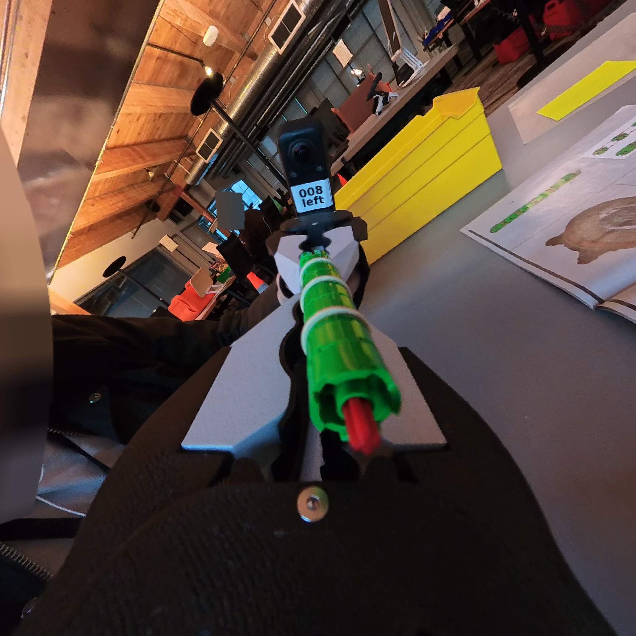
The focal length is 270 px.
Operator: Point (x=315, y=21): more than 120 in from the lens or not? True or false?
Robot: True.
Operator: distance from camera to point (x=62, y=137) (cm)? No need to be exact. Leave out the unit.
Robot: 273
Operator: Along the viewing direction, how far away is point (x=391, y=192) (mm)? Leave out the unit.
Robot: 378
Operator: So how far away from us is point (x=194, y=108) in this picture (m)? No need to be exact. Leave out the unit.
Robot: 2.36
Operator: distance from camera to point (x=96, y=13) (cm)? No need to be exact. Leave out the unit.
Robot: 211
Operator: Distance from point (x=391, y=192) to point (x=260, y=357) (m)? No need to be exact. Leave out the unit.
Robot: 0.37
